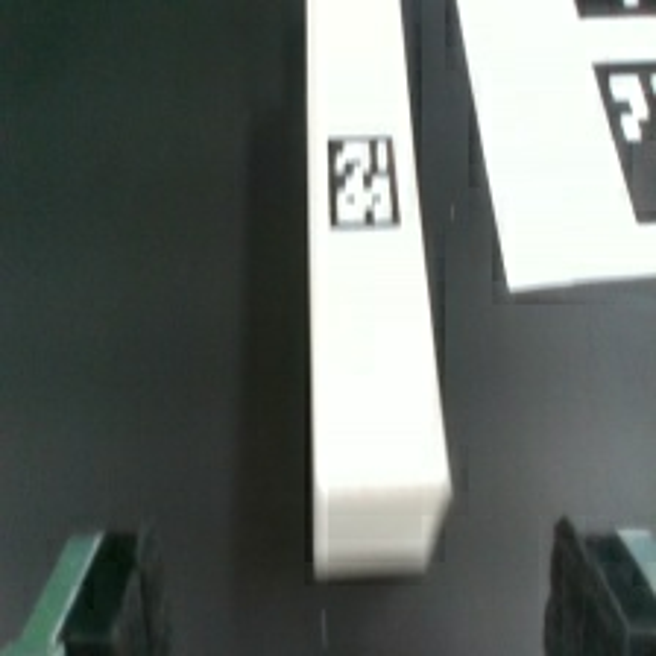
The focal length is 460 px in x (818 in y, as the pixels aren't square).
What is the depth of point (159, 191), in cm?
16.6
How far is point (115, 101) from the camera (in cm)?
17.9
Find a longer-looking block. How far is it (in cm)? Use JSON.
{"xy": [379, 446], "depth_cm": 10.4}
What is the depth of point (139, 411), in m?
0.139
